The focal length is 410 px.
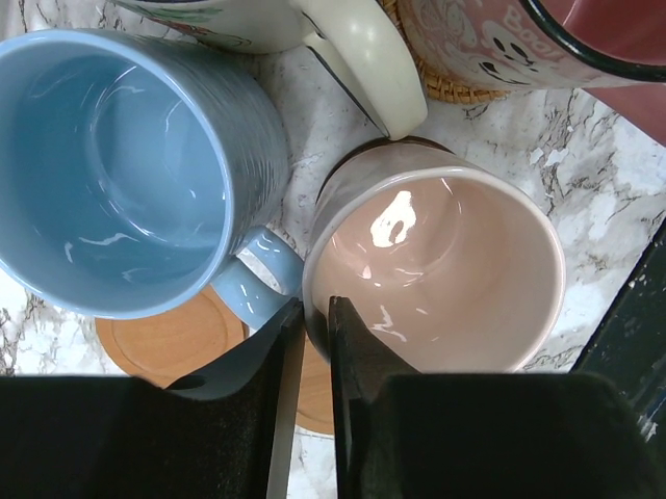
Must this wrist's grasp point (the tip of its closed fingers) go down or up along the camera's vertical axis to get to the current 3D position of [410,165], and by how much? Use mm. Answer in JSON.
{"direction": "up", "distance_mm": 47}

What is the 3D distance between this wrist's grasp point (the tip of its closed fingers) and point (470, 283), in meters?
0.075

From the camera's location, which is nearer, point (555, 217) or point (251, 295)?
point (251, 295)

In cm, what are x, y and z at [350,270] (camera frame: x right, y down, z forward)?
(0.7, 0.8, 21.2)

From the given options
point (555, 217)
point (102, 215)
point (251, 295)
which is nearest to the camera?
point (251, 295)

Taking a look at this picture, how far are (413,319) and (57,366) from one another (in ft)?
0.764

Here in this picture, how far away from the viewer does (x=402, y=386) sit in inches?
1.31

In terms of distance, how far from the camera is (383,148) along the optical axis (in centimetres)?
19.1

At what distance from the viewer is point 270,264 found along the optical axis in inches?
7.04

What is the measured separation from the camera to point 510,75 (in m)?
0.122

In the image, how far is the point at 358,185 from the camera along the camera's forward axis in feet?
0.444

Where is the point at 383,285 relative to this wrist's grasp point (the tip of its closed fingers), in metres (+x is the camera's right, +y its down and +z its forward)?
(0.031, -0.003, 0.064)

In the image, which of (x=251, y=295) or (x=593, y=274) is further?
(x=593, y=274)

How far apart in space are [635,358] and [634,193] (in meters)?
0.109

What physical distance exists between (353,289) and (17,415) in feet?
0.568

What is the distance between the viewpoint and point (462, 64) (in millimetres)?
142

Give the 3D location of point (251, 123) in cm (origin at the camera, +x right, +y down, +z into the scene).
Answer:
(-3.2, -4.9, 15.0)

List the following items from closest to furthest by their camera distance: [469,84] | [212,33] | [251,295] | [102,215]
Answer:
[212,33] < [251,295] < [469,84] < [102,215]

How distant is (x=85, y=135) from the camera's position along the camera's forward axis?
189mm

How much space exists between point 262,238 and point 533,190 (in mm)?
147

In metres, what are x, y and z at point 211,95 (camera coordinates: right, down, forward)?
(-0.039, -0.050, 0.128)

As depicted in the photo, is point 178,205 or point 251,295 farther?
point 178,205

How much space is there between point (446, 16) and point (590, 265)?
178 millimetres

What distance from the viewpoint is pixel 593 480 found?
1.14 inches

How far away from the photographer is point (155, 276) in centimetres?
16.7

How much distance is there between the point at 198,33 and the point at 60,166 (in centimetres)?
9.3

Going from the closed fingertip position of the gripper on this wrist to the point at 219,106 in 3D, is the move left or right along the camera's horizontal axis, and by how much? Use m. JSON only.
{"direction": "left", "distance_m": 0.030}
